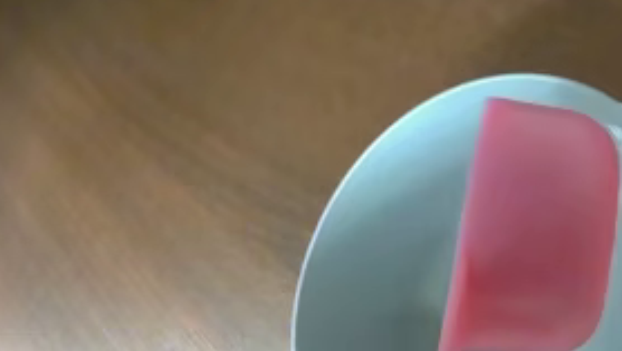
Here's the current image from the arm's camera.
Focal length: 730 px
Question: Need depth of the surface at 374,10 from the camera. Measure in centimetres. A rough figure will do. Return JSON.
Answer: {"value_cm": 38}

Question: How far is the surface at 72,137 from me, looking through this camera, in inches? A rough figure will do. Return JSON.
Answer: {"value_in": 23}

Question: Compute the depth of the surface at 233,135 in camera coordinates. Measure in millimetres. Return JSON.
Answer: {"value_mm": 434}

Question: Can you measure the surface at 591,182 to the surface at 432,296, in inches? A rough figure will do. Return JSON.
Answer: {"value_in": 5}

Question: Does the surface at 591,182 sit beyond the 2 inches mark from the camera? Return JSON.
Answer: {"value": true}

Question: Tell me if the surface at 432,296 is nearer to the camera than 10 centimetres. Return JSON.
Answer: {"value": false}

